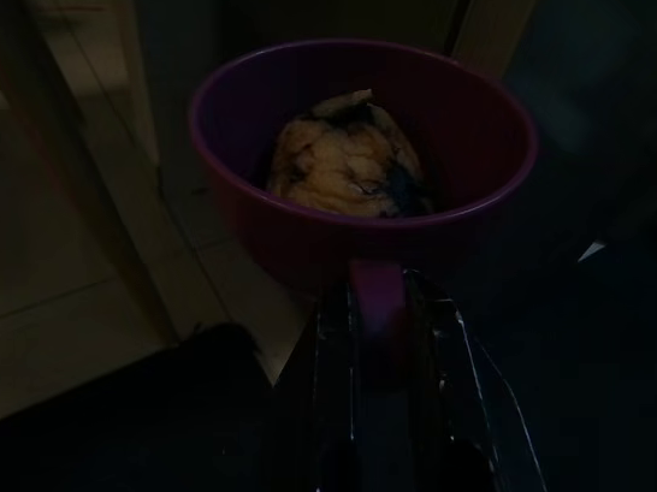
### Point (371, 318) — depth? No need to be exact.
10cm

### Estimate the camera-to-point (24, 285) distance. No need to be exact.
84cm

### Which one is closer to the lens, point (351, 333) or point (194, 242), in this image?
point (351, 333)

